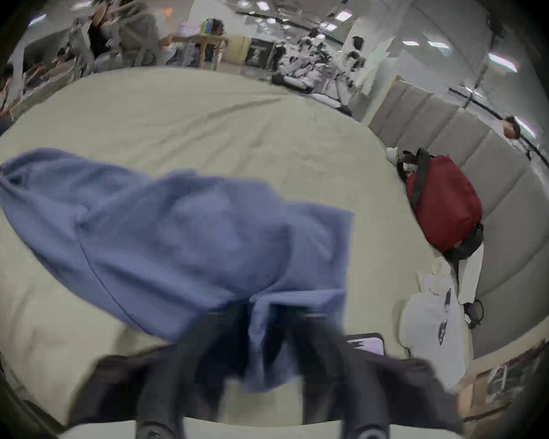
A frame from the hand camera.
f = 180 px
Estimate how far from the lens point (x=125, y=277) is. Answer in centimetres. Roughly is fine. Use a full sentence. Relative to the camera, point (x=125, y=277) sits at a depth of 9 cm.
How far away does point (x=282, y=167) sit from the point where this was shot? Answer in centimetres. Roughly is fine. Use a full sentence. The camera sees point (x=282, y=167) at a depth of 25 cm.
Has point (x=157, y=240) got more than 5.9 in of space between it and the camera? No.
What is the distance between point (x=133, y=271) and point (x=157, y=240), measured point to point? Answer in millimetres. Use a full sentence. Point (x=157, y=240) lies at a distance from point (x=133, y=271) of about 29 mm.
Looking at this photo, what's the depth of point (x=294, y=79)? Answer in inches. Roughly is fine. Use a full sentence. In this image, the depth of point (x=294, y=79) is roughly 110 in.
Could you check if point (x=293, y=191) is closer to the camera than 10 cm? No.
